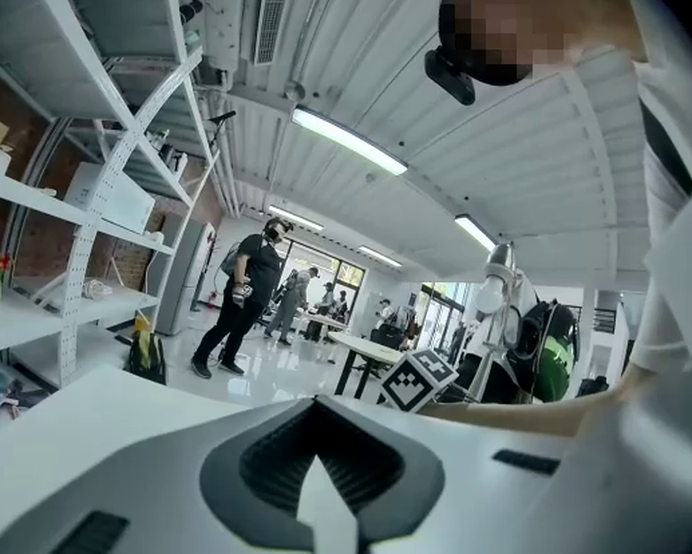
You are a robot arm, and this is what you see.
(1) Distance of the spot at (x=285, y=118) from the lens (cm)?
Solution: I'd say 181.1cm.
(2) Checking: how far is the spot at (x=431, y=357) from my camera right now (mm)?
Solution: That's 264mm.
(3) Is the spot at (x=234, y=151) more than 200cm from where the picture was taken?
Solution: yep
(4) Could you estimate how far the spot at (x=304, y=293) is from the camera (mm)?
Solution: I'd say 3812mm.
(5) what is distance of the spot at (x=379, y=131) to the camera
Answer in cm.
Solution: Approximately 202.3cm.
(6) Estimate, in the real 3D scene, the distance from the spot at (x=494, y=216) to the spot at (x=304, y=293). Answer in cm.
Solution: The distance is about 342.2cm.
